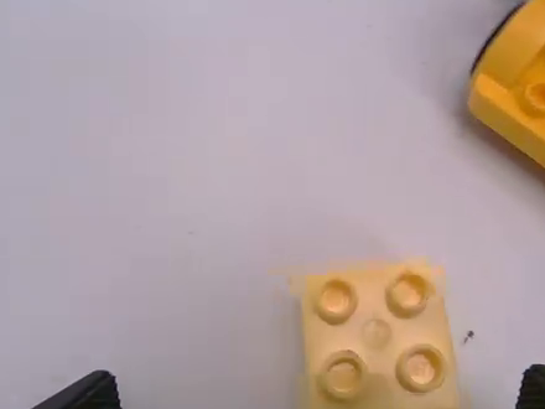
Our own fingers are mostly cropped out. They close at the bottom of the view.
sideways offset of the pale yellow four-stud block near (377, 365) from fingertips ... Right: 12 mm
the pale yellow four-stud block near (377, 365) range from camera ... 103 mm
